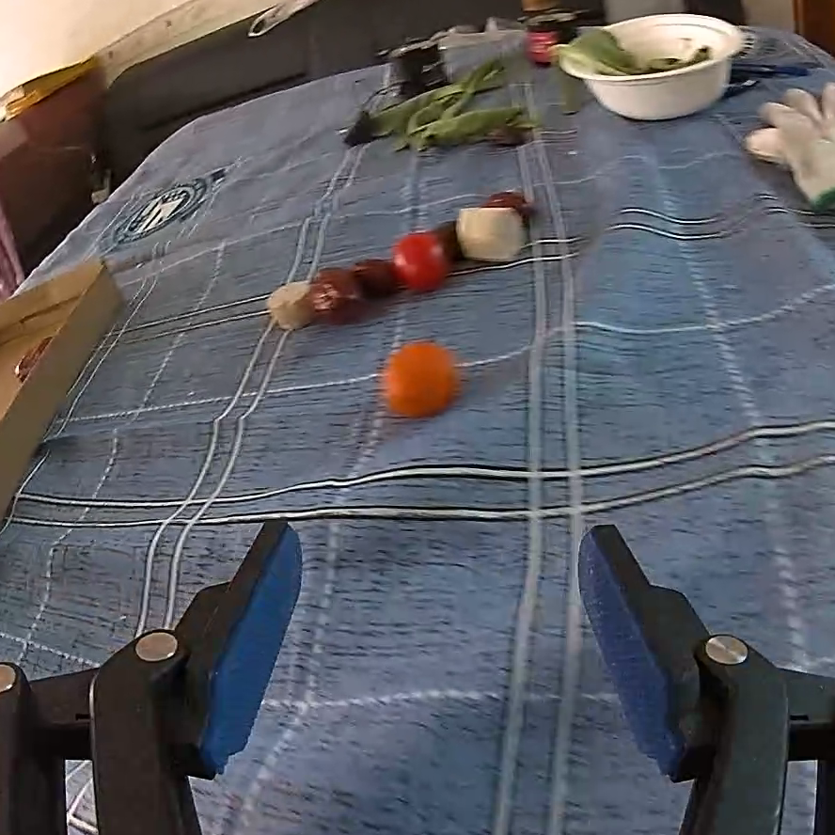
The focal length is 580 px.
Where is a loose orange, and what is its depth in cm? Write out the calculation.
Pixel: (419, 377)
Opposite edges: (381, 380), (462, 380)
Apparent span = 462 - 381 = 81 px
Real span ≈ 3.3 cm
Distance = focal length × real span / apparent span = 580 × 3.3 / 81 = 23.6 cm
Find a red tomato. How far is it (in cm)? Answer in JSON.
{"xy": [419, 260], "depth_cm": 29.4}
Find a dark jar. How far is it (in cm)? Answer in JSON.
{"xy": [547, 26], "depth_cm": 51.7}
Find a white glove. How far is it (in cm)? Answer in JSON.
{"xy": [827, 149], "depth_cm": 27.3}
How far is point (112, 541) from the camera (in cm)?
23.4
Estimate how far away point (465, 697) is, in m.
0.152
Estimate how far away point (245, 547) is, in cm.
21.4
